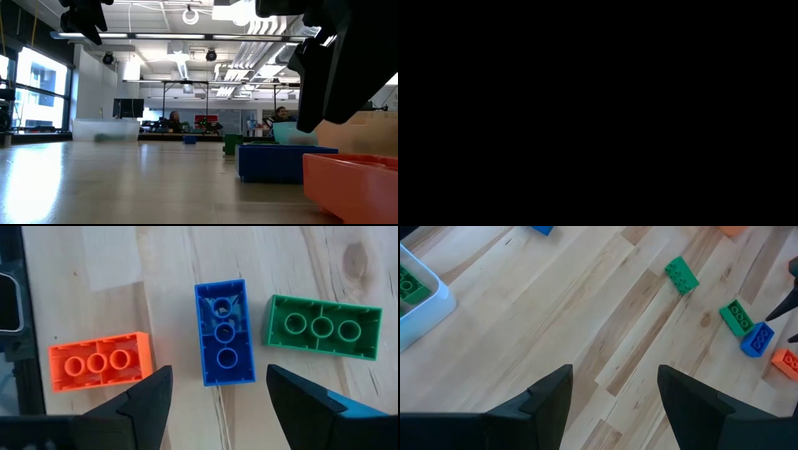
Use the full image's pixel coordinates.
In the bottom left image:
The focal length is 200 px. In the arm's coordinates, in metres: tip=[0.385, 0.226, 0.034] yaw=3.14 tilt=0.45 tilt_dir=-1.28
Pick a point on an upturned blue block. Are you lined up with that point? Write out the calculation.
Upturned blue block: pixel (224, 332)
Going straight down, the gripper lands at: (223, 369)
Error right in the image ≈ 0.000 m
Error up in the image ≈ 0.024 m
Image right, in the arm's axes = (cos(yaw), sin(yaw)) = (cos(3.14), sin(3.14)) = (-1.000, 0.002)
Image up, in the arm's axes = (-sin(yaw), cos(yaw)) = (-0.002, -1.000)
Move = error right × image right + error up × image up = 0.000 × (-1.000, 0.002) + 0.024 × (-0.002, -1.000) = (0.000, -0.024) m
Goal = tip + move = (0.385, 0.226) + (0.000, -0.024) = (0.385, 0.202) m
Distance to move = √(0.000² + (-0.024)²) = 0.024 m
Lined up (within 0.02 m)? 0.024 ≥ 0.02, so no
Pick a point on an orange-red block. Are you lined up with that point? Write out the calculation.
Orange-red block: pixel (99, 361)
Going straight down, the gripper lands at: (223, 369)
Error right in the image ≈ -0.084 m
Error up in the image ≈ 0.005 m
Image right, in the arm's axes = (cos(yaw), sin(yaw)) = (cos(3.14), sin(3.14)) = (-1.000, 0.002)
Image up, in the arm's axes = (-sin(yaw), cos(yaw)) = (-0.002, -1.000)
Move = error right × image right + error up × image up = -0.084 × (-1.000, 0.002) + 0.005 × (-0.002, -1.000) = (0.084, -0.005) m
Goal = tip + move = (0.385, 0.226) + (0.084, -0.005) = (0.469, 0.221) m
Distance to move = √(0.084² + (-0.005)²) = 0.084 m
Lined up (within 0.02 m)? 0.084 ≥ 0.02, so no
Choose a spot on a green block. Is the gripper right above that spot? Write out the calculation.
Green block: pixel (323, 327)
Going straight down, the gripper lands at: (223, 369)
Error right in the image ≈ 0.062 m
Error up in the image ≈ 0.026 m
Image right, in the arm's axes = (cos(yaw), sin(yaw)) = (cos(3.14), sin(3.14)) = (-1.000, 0.002)
Image up, in the arm's axes = (-sin(yaw), cos(yaw)) = (-0.002, -1.000)
Move = error right × image right + error up × image up = 0.062 × (-1.000, 0.002) + 0.026 × (-0.002, -1.000) = (-0.062, -0.026) m
Goal = tip + move = (0.385, 0.226) + (-0.062, -0.026) = (0.323, 0.200) m
Distance to move = √((-0.062)² + (-0.026)²) = 0.067 m
Lined up (within 0.02 m)? 0.067 ≥ 0.02, so no
